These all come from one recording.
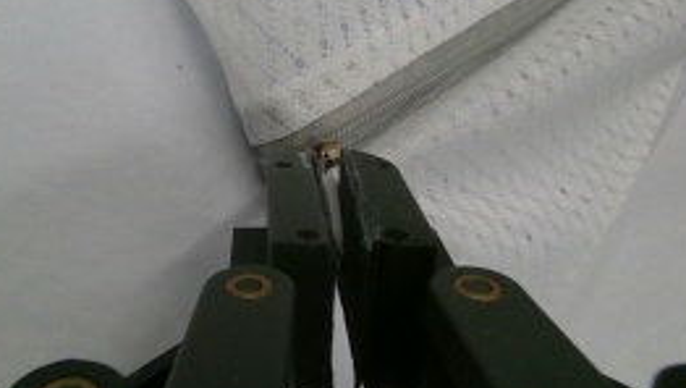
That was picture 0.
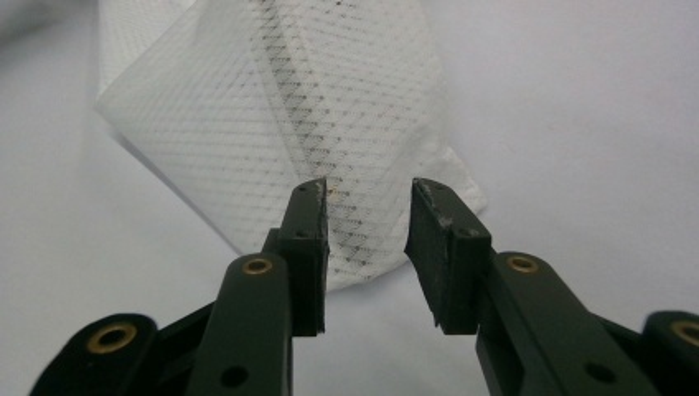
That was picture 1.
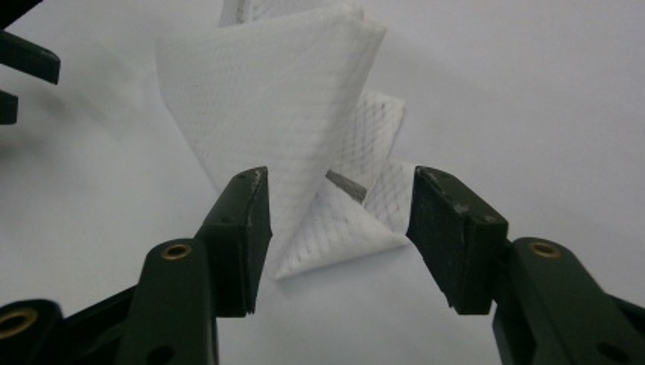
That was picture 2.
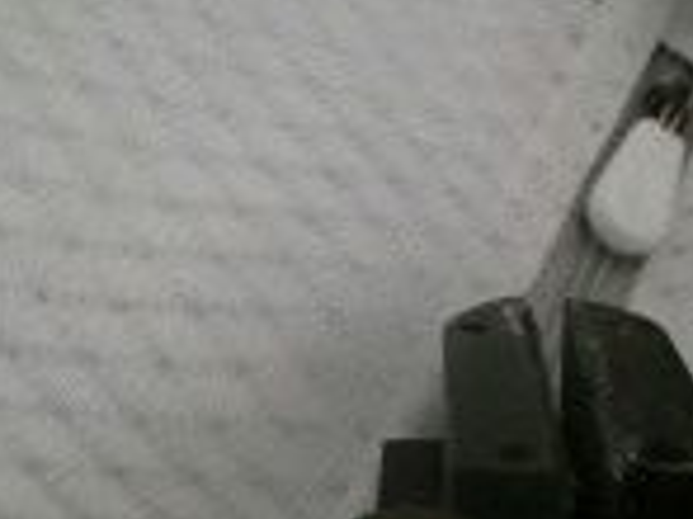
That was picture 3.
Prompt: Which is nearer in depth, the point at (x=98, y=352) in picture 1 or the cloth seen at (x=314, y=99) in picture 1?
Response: The point at (x=98, y=352) in picture 1 is closest.

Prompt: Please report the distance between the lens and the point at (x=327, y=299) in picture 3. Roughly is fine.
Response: It's 115mm away.

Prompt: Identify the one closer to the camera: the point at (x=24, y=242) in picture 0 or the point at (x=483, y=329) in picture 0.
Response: The nearer one is the point at (x=483, y=329) in picture 0.

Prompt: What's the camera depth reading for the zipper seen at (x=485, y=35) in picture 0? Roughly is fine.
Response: About 171mm from the camera.

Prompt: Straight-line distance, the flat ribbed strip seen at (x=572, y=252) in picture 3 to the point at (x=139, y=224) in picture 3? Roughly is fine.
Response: Looks like 53mm.

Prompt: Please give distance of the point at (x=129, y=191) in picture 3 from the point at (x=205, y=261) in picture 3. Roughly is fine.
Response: I'd say 11mm.

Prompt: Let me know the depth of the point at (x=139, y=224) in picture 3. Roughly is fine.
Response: It's roughly 113mm from the lens.

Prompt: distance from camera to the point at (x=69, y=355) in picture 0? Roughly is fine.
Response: Roughly 98mm.

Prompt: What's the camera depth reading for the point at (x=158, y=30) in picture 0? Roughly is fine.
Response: Around 115mm.

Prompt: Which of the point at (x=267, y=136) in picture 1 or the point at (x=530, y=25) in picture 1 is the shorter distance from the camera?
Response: The point at (x=267, y=136) in picture 1 is closer to the camera.

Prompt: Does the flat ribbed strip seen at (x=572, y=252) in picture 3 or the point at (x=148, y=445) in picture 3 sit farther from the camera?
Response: The flat ribbed strip seen at (x=572, y=252) in picture 3 is deeper.

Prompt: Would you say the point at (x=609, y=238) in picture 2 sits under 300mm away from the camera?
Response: yes

